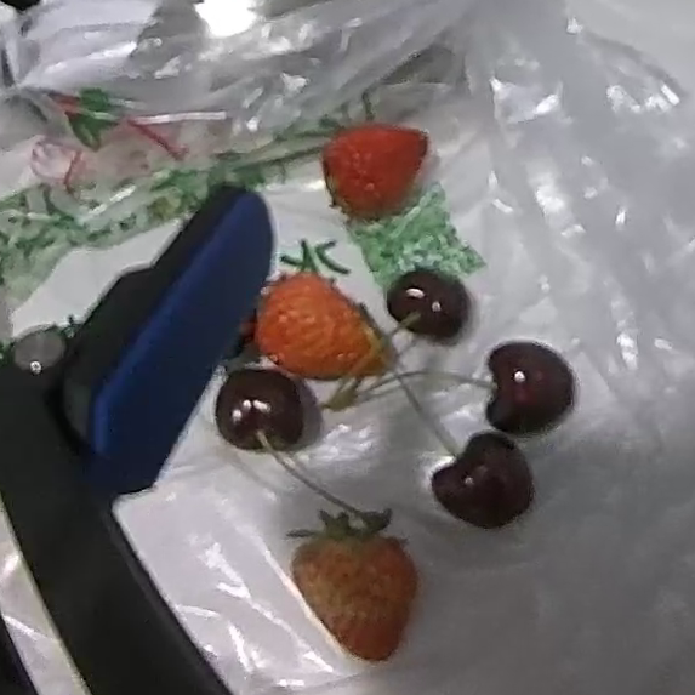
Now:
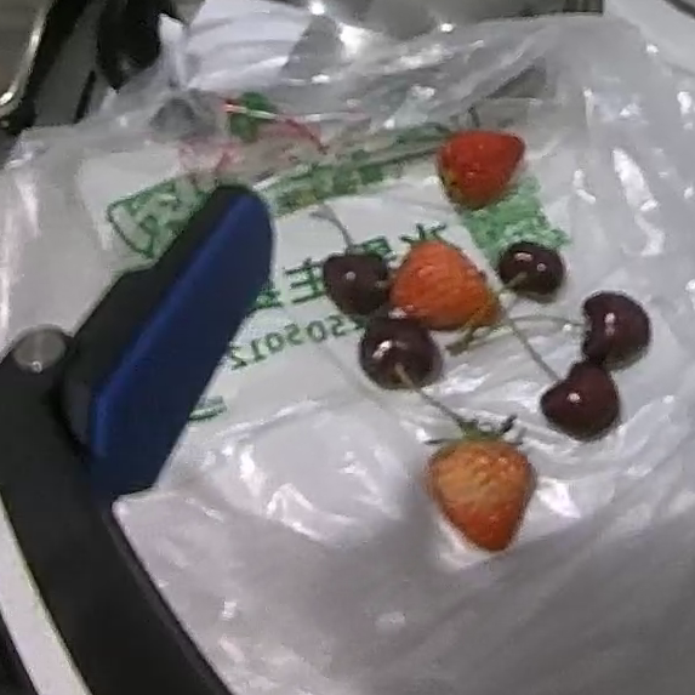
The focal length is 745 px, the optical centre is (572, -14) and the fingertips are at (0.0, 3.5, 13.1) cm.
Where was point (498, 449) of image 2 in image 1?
[367, 555]
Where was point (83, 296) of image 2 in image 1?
out of view
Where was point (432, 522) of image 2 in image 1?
[306, 622]
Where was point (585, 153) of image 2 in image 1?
[501, 152]
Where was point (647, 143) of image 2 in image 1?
[571, 148]
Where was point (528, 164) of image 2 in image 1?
[435, 163]
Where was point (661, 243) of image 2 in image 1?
[589, 278]
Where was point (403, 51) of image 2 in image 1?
[266, 34]
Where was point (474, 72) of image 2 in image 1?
[356, 56]
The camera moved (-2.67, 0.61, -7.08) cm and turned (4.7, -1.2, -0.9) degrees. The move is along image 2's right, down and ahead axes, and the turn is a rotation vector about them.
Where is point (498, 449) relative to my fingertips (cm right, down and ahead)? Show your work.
In image 1: (367, 555)
Lens distortion: too large to triangulate
Depth by eye ≈ 20.1 cm
Right of the camera ≈ -2.3 cm
Down from the camera ≈ 14.6 cm
From the fingertips = (right, down, depth) - fingertips = (-2.3, 14.6, 20.1) - (0.0, 3.5, 13.1) = (-2.3, 11.1, 7.0) cm
Would closing now pinch that exact spot? no
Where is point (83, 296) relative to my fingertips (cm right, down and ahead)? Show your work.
In image 1: out of view, so can't triangulate
Depth by eye ≈ 19.4 cm
Right of the camera ≈ -16.4 cm
Down from the camera ≈ 10.4 cm
From the fingertips = (right, down, depth) - fingertips = (-16.4, 10.4, 19.4) - (0.0, 3.5, 13.1) = (-16.4, 6.9, 6.3) cm
Would closing now pinch that exact spot? no
